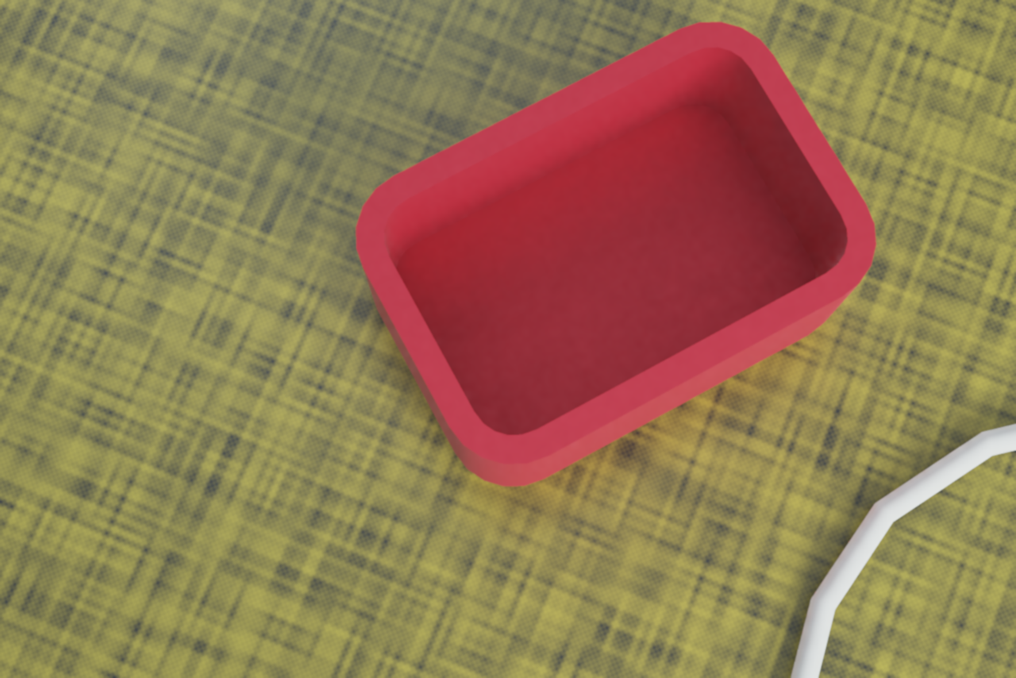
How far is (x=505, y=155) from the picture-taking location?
327mm

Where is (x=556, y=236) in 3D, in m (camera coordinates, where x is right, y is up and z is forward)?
(0.011, 0.023, 0.353)

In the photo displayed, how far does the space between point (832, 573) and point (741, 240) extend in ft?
0.25

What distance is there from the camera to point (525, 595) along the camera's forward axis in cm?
33.8

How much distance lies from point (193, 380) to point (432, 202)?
0.228ft

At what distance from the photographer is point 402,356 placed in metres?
0.35

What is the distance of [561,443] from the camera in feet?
1.01

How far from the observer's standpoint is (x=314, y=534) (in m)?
0.34

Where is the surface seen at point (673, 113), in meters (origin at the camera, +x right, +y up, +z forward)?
(0.039, 0.052, 0.359)

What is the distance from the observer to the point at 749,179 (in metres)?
0.36

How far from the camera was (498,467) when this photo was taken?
0.32 metres

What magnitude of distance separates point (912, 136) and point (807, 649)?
122 millimetres

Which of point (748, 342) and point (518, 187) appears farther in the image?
point (518, 187)

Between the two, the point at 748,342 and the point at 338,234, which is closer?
the point at 748,342

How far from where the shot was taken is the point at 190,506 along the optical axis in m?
0.34

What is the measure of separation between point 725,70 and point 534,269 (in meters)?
0.06

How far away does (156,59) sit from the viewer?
36.5cm

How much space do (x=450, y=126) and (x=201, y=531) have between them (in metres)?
0.11

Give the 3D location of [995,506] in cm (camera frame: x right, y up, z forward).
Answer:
(10.8, -3.7, 34.3)
